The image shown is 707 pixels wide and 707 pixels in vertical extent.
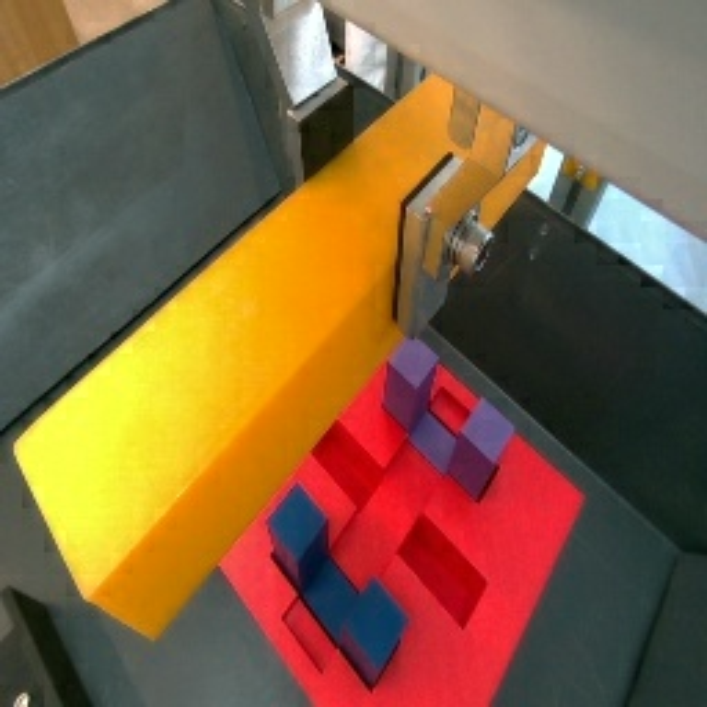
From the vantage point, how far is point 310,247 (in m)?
0.122

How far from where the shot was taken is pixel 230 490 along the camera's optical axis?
0.104 metres

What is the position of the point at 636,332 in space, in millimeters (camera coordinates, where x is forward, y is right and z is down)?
(330, 225, -12)

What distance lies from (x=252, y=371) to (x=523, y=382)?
0.386 metres

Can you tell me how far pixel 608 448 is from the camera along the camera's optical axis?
39.6 cm

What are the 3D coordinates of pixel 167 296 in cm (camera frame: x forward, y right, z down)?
(51.5, -21.4, -5.1)

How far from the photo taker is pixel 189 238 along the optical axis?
1.730 feet

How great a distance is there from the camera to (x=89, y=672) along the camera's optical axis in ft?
1.128

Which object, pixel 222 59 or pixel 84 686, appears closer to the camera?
pixel 84 686

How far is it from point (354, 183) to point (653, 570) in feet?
1.354

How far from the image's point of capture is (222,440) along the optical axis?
95 millimetres

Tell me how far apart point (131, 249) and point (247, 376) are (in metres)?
0.459

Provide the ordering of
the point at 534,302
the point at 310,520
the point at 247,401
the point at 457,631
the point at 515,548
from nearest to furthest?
the point at 247,401 < the point at 310,520 < the point at 457,631 < the point at 515,548 < the point at 534,302

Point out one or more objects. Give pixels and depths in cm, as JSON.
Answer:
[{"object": "red board", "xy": [526, 512], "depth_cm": 34.7}]

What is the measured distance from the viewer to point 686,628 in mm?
340

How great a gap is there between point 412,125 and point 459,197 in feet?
0.167

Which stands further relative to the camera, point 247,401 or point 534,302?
point 534,302

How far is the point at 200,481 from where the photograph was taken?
9.3cm
